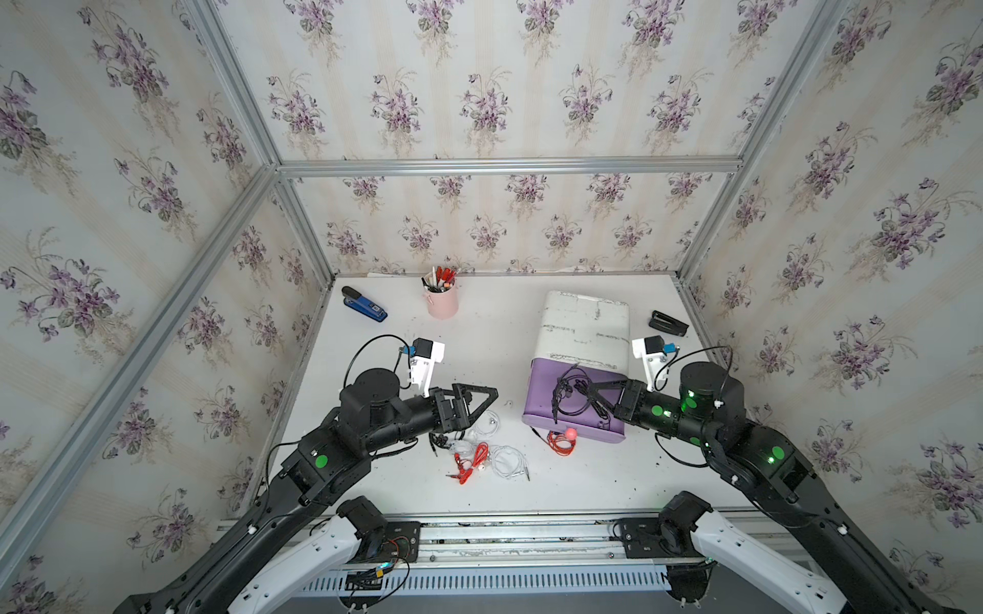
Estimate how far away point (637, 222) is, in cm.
114.4
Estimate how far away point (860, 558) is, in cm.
41.1
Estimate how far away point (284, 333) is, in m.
1.020
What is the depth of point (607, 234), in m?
1.165
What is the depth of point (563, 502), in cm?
79.5
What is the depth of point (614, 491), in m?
0.820
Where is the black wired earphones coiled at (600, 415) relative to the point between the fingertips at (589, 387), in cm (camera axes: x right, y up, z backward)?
5.4, -8.2, -11.6
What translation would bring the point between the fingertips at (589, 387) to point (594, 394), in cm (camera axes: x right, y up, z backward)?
0.5, -0.9, 1.7
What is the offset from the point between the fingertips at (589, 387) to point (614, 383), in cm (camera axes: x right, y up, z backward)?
3.2, 1.5, 3.8
